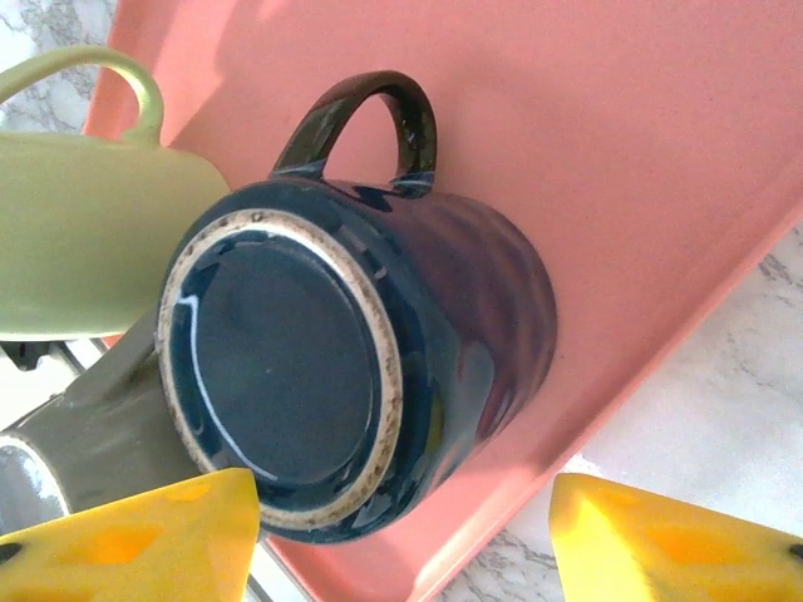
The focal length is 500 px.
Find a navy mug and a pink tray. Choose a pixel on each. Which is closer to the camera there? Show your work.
Navy mug: at (355, 332), depth ≈ 9.3 cm
Pink tray: at (631, 131), depth ≈ 14.2 cm
Comparison: 9.3 < 14.2
Closer to the camera: navy mug
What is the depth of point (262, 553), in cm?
24.3
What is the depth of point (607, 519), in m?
0.071
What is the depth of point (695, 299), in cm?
13.7
